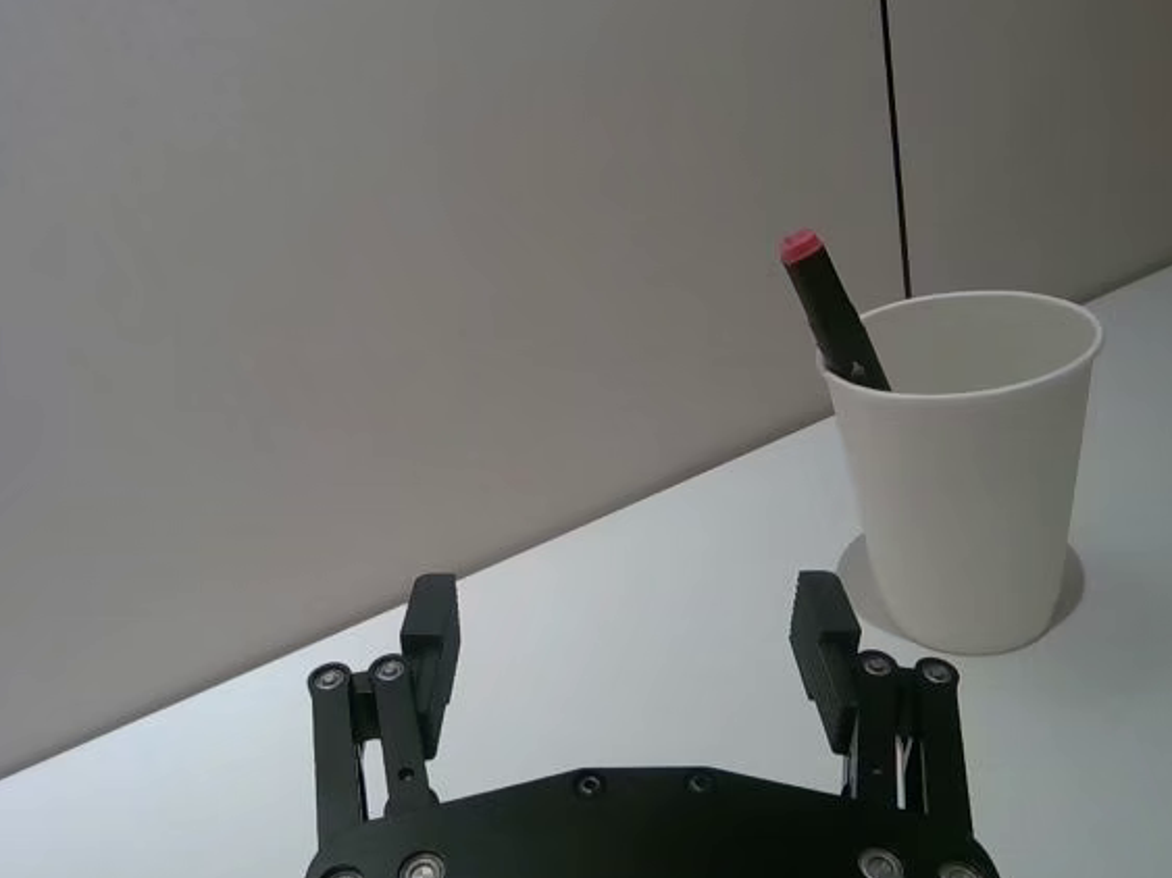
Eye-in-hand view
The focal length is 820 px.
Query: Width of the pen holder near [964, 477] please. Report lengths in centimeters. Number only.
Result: 7.3
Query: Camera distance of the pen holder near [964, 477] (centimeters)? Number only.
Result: 25.2
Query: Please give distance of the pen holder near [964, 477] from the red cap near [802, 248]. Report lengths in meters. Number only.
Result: 0.087
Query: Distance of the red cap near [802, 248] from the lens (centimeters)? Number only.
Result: 25.4
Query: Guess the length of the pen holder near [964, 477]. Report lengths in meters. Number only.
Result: 0.132
